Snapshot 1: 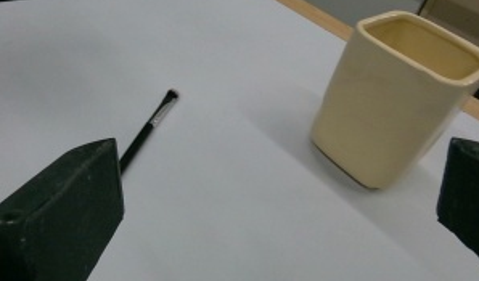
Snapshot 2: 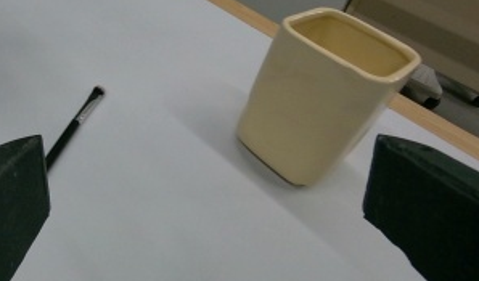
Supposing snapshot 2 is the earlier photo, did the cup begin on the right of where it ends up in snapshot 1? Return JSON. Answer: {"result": "no"}
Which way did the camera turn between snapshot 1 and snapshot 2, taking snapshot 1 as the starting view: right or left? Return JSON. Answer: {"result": "right"}
